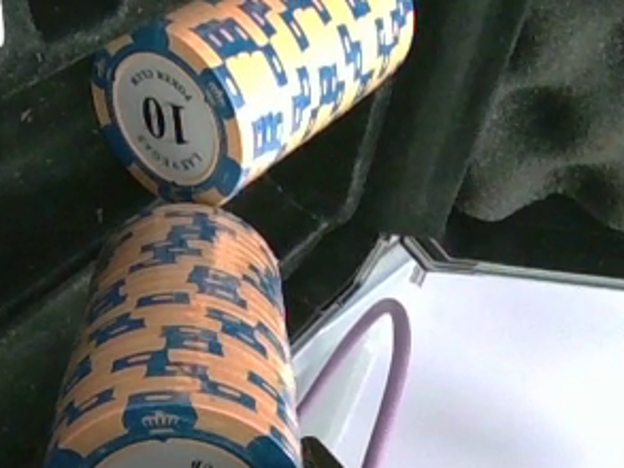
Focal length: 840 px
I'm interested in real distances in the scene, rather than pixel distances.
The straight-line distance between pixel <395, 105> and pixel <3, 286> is 4.7in.
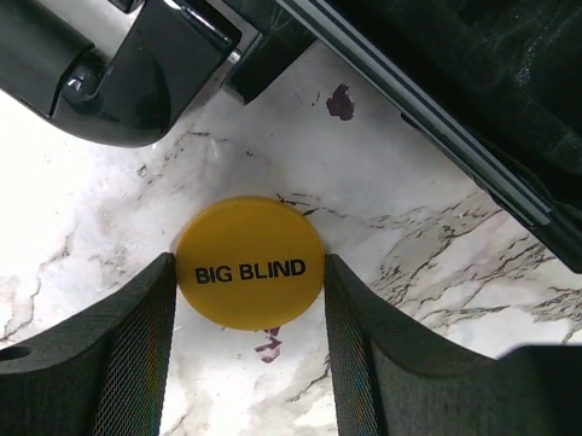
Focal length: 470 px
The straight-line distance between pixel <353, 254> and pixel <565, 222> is 2.7in.
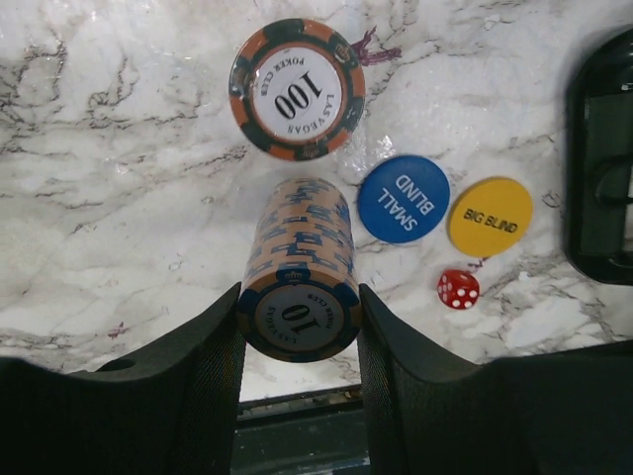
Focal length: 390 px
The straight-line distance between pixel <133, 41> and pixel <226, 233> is 3.7in.
